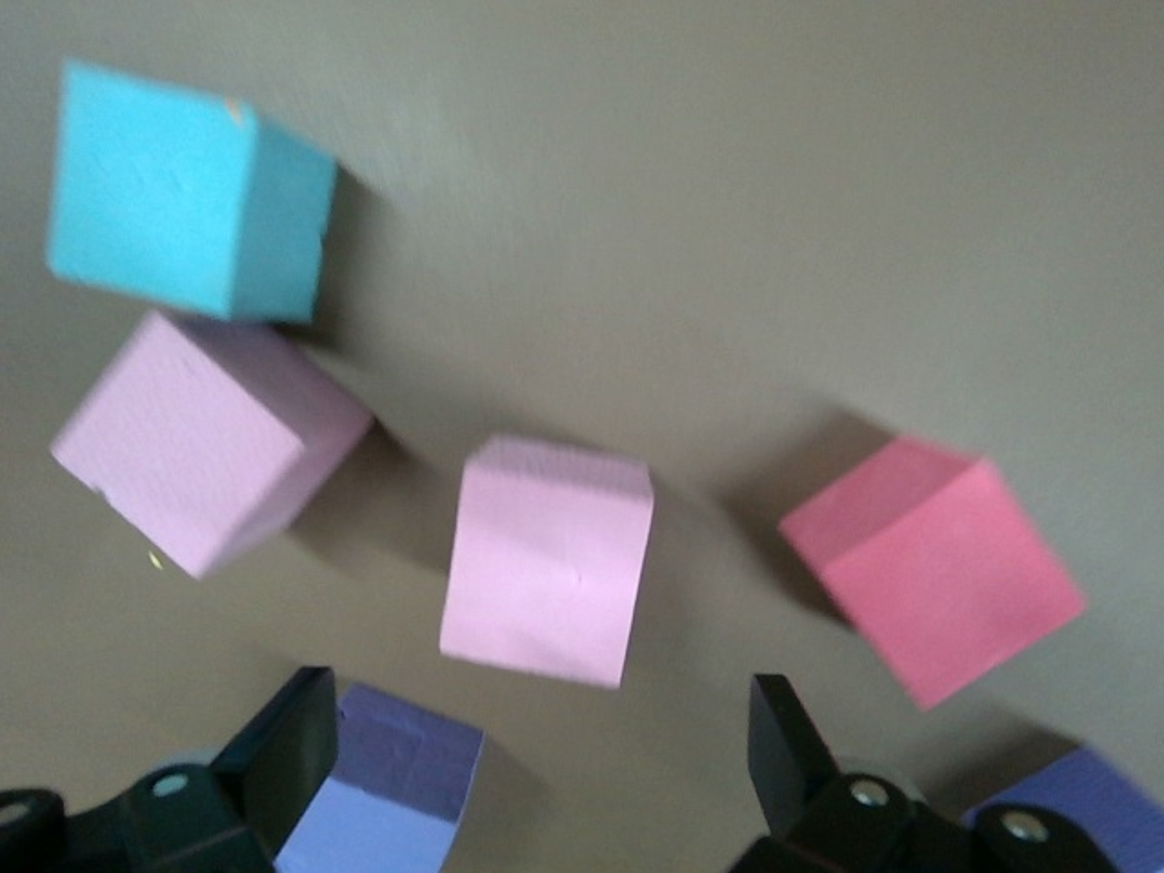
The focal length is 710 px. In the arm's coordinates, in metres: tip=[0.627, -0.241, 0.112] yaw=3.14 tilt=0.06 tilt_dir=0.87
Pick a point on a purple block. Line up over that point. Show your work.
Purple block: at (551, 517)
Going straight down, the gripper lands at: (562, 614)
Gap right in the image: about -0.002 m
Gap up in the image: about 0.032 m
Image right, in the arm's axes = (cos(yaw), sin(yaw)) = (cos(3.14), sin(3.14)) = (-1.000, 0.002)
Image up, in the arm's axes = (-sin(yaw), cos(yaw)) = (-0.002, -1.000)
Move = gap right * image right + gap up * image up = -0.002 * (-1.000, 0.002) + 0.032 * (-0.002, -1.000) = (0.002, -0.032) m
Target = tip + move = (0.627, -0.241) + (0.002, -0.032) = (0.629, -0.273) m
Distance to move = sqrt(0.002^2 + (-0.032)^2) = 0.032 m
Already lined up (within 0.02 m)? 0.032 >= 0.02, so no
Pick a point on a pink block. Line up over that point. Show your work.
Pink block: at (211, 428)
Going straight down, the gripper lands at: (562, 614)
Gap right in the image: about -0.106 m
Gap up in the image: about 0.062 m
Image right, in the arm's axes = (cos(yaw), sin(yaw)) = (cos(3.14), sin(3.14)) = (-1.000, 0.002)
Image up, in the arm's axes = (-sin(yaw), cos(yaw)) = (-0.002, -1.000)
Move = gap right * image right + gap up * image up = -0.106 * (-1.000, 0.002) + 0.062 * (-0.002, -1.000) = (0.106, -0.062) m
Target = tip + move = (0.627, -0.241) + (0.106, -0.062) = (0.733, -0.303) m
Distance to move = sqrt(0.106^2 + (-0.062)^2) = 0.123 m
Already lined up (within 0.02 m)? 0.123 >= 0.02, so no
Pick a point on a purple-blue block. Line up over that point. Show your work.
Purple-blue block: at (386, 810)
Going straight down, the gripper lands at: (562, 614)
Gap right in the image: about -0.062 m
Gap up in the image: about -0.071 m
Image right, in the arm's axes = (cos(yaw), sin(yaw)) = (cos(3.14), sin(3.14)) = (-1.000, 0.002)
Image up, in the arm's axes = (-sin(yaw), cos(yaw)) = (-0.002, -1.000)
Move = gap right * image right + gap up * image up = -0.062 * (-1.000, 0.002) + (-0.071) * (-0.002, -1.000) = (0.062, 0.071) m
Target = tip + move = (0.627, -0.241) + (0.062, 0.071) = (0.689, -0.170) m
Distance to move = sqrt(0.062^2 + 0.071^2) = 0.094 m
Already lined up (within 0.02 m)? 0.094 >= 0.02, so no
